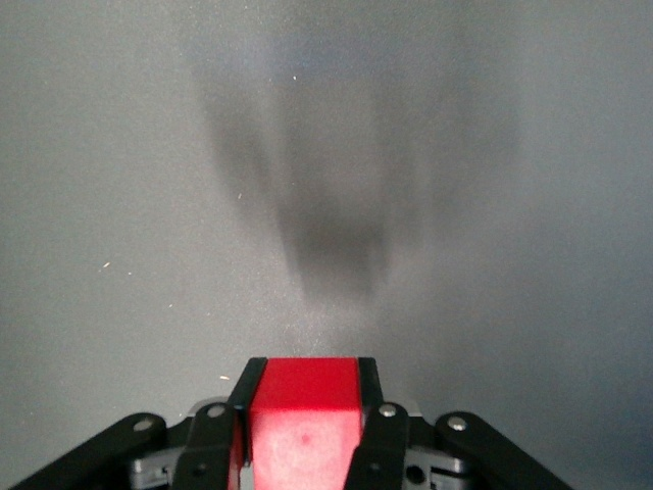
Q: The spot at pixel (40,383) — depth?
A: 230mm.
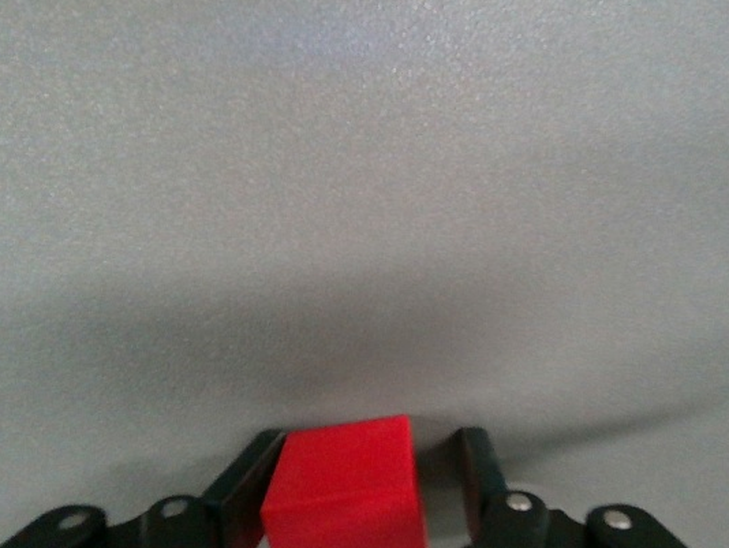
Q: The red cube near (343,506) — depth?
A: 113mm.
